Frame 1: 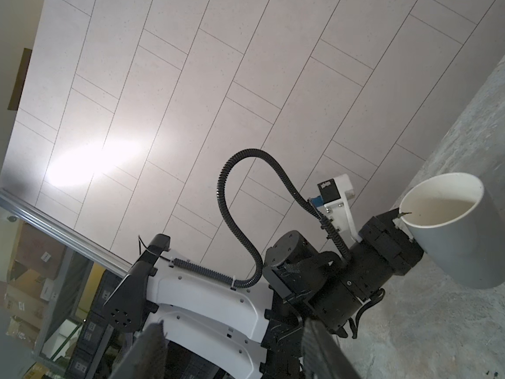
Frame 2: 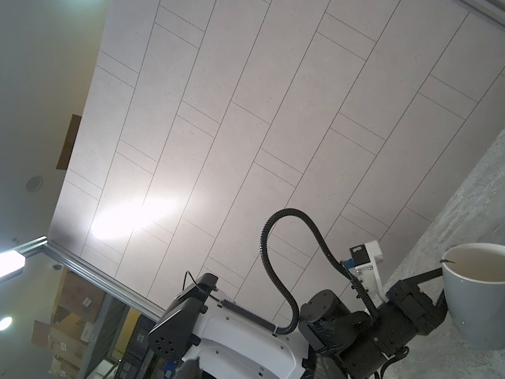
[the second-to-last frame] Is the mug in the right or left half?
right
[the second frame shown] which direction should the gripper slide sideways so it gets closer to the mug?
right
